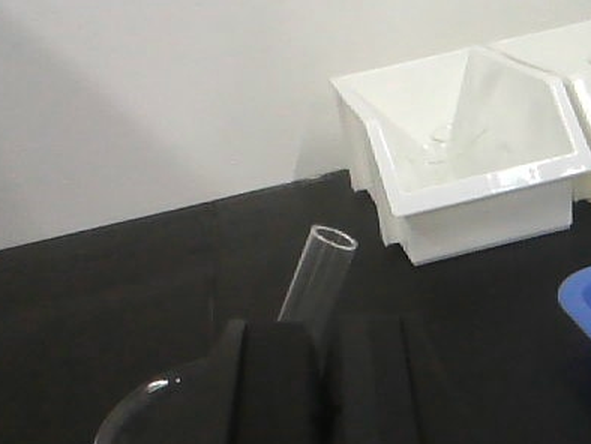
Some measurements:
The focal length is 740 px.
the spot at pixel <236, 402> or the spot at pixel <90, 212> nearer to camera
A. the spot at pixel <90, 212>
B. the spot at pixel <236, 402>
B. the spot at pixel <236, 402>
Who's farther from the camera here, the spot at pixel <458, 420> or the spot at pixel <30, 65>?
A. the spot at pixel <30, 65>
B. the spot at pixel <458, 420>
A. the spot at pixel <30, 65>
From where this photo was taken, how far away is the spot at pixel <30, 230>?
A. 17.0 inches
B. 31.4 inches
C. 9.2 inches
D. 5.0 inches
B. 31.4 inches
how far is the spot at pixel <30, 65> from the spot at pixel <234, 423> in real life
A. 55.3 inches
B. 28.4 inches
B. 28.4 inches
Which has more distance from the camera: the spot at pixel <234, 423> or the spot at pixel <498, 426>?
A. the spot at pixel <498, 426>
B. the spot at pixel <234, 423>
A. the spot at pixel <498, 426>
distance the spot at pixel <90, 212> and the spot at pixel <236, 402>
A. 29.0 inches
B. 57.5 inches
A. 29.0 inches
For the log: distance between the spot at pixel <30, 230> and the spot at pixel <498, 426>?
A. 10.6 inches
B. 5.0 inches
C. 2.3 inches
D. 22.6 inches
D. 22.6 inches
